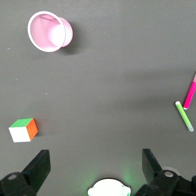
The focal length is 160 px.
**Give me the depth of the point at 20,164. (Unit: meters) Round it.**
0.68 meters

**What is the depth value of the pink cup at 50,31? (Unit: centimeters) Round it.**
47 centimeters

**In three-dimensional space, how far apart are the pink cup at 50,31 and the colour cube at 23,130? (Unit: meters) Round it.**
0.33 meters

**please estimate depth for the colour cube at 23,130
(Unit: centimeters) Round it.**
55 centimeters

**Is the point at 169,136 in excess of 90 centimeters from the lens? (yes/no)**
No

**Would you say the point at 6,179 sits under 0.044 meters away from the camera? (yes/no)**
No

